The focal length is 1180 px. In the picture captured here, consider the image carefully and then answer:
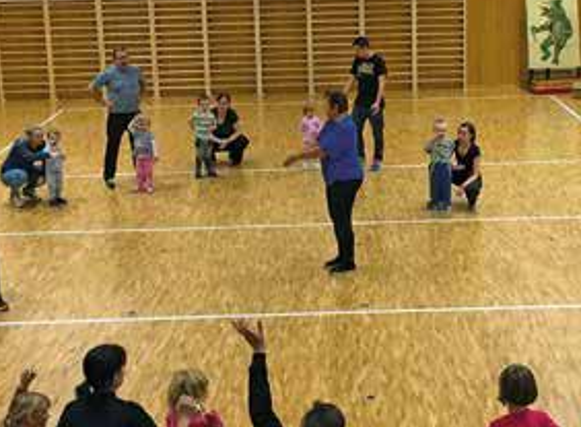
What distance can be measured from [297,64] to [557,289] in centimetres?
1359

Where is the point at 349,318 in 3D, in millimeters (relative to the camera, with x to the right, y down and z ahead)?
(487, 865, 9765)

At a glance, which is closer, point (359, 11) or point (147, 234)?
point (147, 234)

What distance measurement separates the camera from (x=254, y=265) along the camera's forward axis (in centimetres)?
1143

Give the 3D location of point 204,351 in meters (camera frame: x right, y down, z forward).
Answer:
(-0.65, 1.06, 9.14)

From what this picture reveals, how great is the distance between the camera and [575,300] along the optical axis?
9960 millimetres

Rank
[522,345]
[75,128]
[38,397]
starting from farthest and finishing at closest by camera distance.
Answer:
[75,128], [522,345], [38,397]

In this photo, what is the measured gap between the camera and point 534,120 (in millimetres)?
18752

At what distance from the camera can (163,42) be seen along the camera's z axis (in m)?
23.2

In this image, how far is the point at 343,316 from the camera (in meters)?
9.82

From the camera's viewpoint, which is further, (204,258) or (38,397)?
(204,258)

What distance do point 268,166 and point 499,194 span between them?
3638 millimetres

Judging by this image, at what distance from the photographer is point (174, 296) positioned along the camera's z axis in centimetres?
1057

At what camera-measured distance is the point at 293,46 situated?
2313 cm

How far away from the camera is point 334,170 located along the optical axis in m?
10.6

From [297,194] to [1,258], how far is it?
3816mm

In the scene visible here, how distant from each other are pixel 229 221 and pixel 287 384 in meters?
4.87

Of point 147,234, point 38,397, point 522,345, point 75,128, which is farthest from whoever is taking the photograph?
point 75,128

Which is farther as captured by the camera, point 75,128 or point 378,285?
point 75,128

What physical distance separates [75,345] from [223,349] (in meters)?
1.19

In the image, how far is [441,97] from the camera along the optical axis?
21693 mm

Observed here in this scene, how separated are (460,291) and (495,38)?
44.0 ft

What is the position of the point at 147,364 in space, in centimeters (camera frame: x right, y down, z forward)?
(-106, 112, 891)
